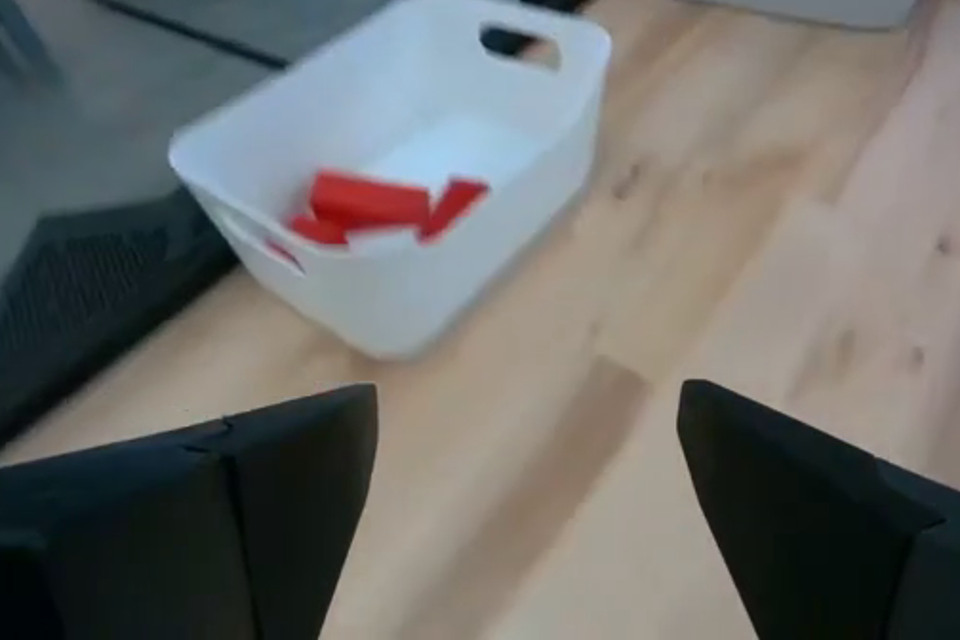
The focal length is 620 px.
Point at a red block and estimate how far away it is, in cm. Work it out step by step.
Location: (359, 202)
Opposite edges: (310, 194), (428, 218)
Size in the image = sqrt((428 - 310)^2 + (218 - 194)^2) = 120 px
Actual size ≈ 6.5 cm
Distance = focal length * actual size / size in the image = 620 * 6.5 / 120 = 33.6 cm
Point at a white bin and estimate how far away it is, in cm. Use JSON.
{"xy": [400, 105], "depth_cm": 39.3}
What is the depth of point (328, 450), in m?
0.083
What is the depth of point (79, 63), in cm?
257.4
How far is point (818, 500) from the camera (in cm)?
7.0
